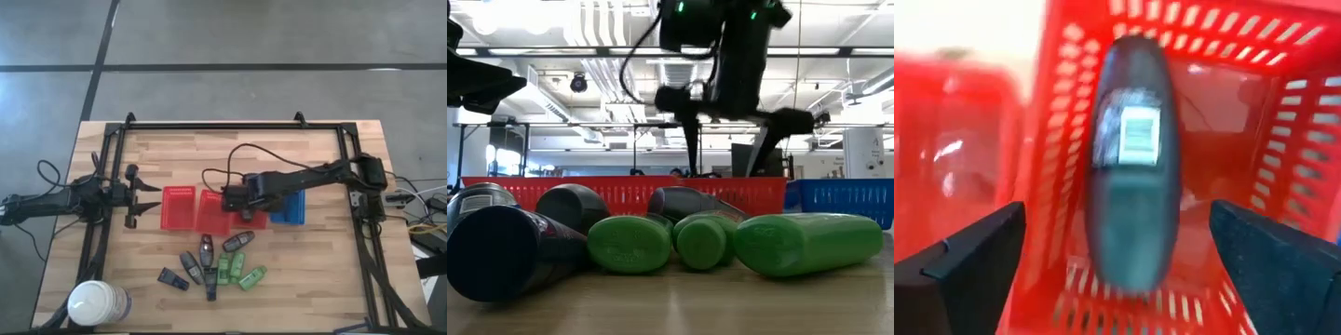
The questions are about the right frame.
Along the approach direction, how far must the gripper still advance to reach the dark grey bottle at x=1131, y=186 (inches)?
Roughly 0.9 in ahead of the tips.

